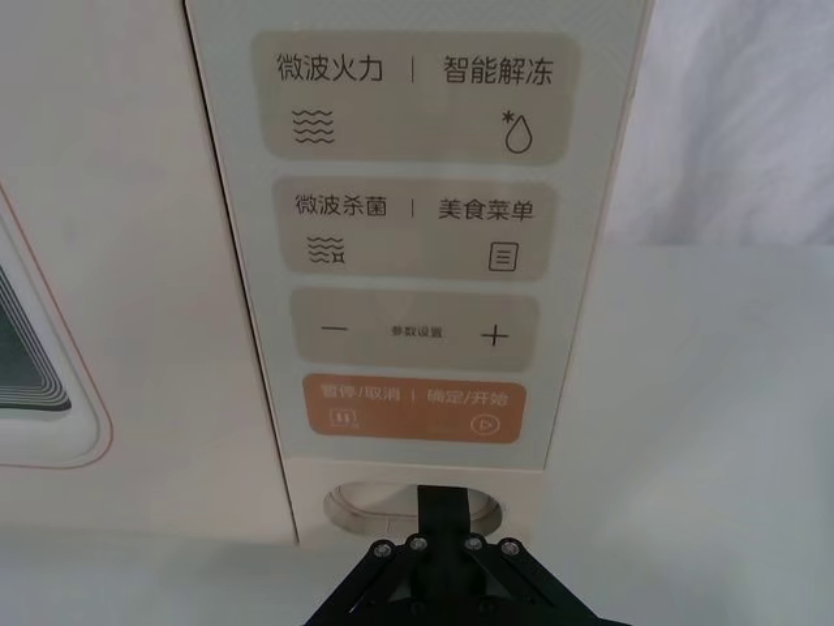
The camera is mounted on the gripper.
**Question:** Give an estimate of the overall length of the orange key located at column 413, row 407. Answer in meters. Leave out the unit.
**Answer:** 0.058

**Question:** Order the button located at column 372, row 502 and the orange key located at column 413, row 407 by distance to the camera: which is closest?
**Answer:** orange key

